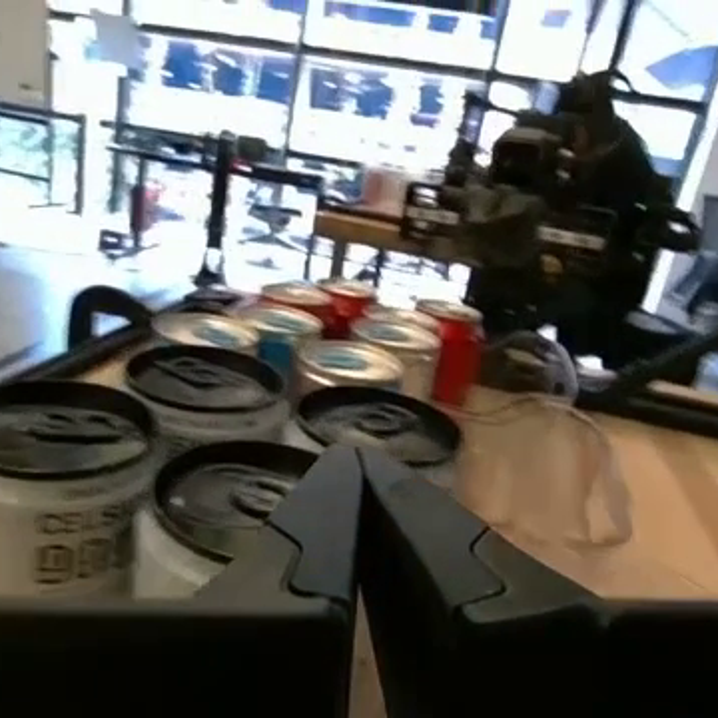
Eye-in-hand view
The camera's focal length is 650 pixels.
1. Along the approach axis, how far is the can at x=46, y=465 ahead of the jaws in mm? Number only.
96
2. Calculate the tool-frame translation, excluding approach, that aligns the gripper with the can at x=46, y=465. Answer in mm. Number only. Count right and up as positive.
[-94, -51]
